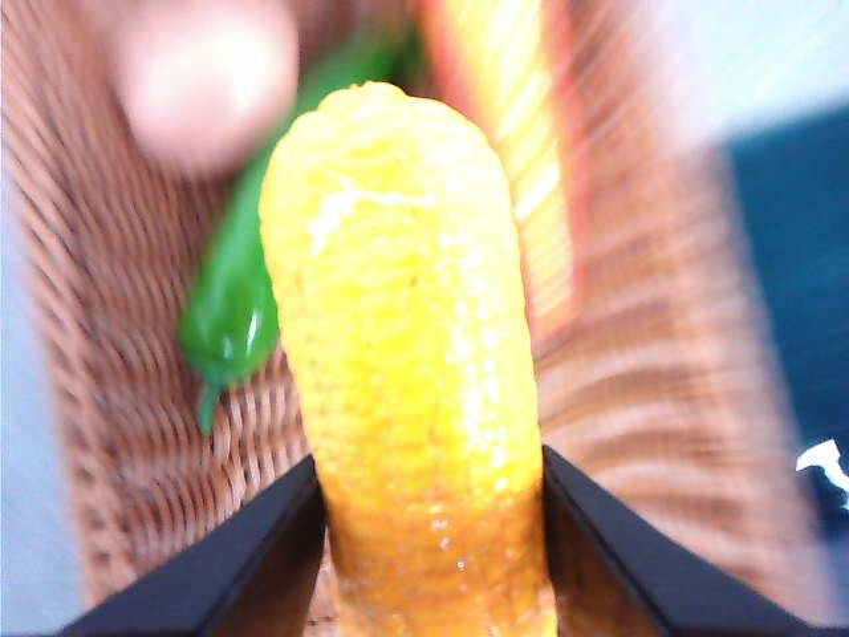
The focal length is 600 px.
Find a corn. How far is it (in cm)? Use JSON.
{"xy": [405, 385], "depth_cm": 8.9}
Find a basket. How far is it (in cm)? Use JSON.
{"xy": [106, 400], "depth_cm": 17.4}
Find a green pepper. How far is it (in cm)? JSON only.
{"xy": [236, 300], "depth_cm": 19.6}
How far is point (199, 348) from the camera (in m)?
0.197
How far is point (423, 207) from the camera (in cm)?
8.9
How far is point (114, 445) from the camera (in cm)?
17.3
